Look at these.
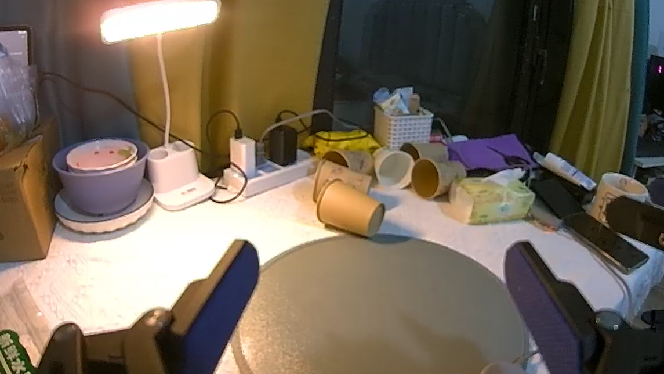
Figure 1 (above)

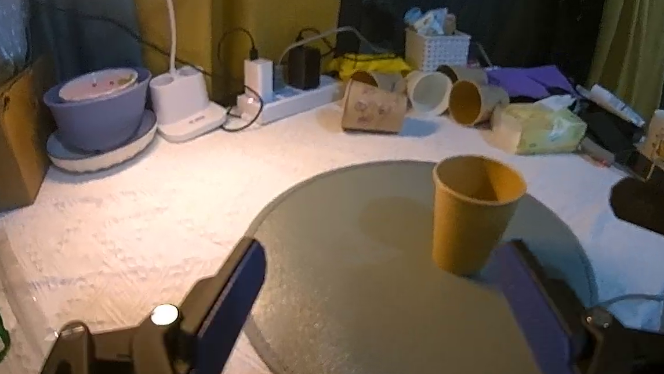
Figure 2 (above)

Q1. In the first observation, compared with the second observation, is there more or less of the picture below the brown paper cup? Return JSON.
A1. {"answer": "less"}

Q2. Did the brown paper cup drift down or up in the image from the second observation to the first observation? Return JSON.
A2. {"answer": "down"}

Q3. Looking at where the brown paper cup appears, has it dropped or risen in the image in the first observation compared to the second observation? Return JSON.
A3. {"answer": "dropped"}

